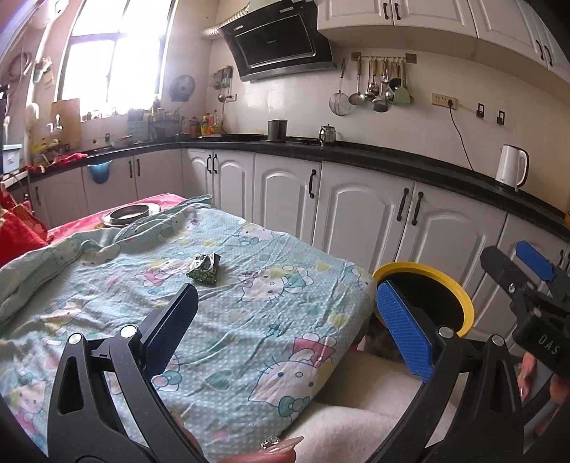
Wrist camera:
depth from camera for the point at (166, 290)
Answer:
303mm
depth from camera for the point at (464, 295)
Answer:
384mm
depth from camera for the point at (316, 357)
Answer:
226mm
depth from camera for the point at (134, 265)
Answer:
338mm
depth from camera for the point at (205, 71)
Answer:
1885mm
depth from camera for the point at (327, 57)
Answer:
1101mm
